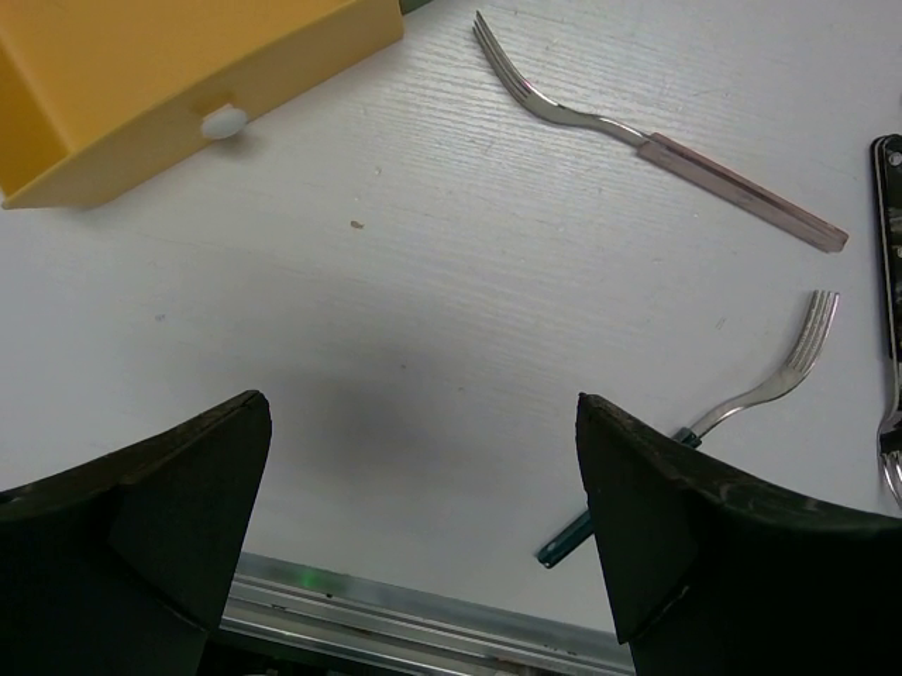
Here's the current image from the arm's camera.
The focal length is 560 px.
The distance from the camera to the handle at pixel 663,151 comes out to 0.27 m.
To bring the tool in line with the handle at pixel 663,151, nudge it right.
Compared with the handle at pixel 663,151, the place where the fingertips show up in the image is lower.
